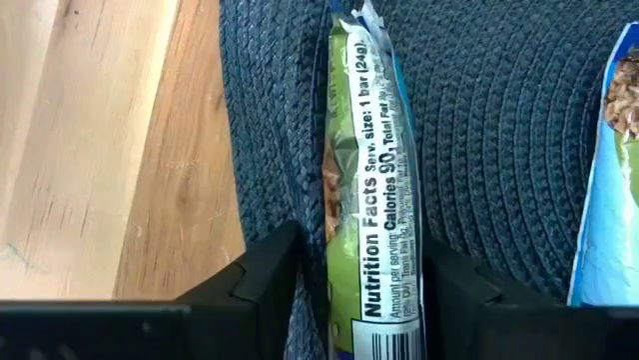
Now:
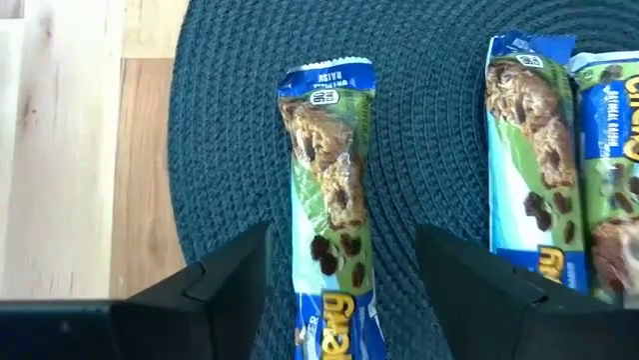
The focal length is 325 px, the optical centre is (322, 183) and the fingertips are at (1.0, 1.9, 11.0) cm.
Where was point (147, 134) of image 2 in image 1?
[199, 66]
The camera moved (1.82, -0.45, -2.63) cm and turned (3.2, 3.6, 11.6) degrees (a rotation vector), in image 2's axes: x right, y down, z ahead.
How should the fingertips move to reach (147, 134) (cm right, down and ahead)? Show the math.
Same point in image 1: (199, 66)
Lens distortion: small
With the camera's turn undone = (199, 66) rotated by (-3.2, -3.6, -11.6) degrees = (158, 112)
Shift in y = 112 − 134 = -22 px
Pixels from centre = 112 − 183 = -71 px
Depth = (focal length × move down − pixels from centre × move ahead) ÷ shift = (325 × (-0.45) − (-71) × (-2.63)) ÷ (-22) = (-146.25 − 186.73) ÷ (-22) = -332.98 ÷ (-22) = 15.1 cm
Right of the camera = (x − centre x) × depth ÷ focal length = (147 − 322) × 15.1 ÷ 325 = -8.1 cm
Down from the camera = (y − centre y) × depth ÷ focal length = (134 − 183) × 15.1 ÷ 325 = -2.3 cm
Offset = (right, down, depth) − fingertips = (-8.1, -2.3, 15.1) − (1.0, 1.9, 11.0) = (-9.1, -4.2, 4.1) cm
Is that point where the fingertips would close? no
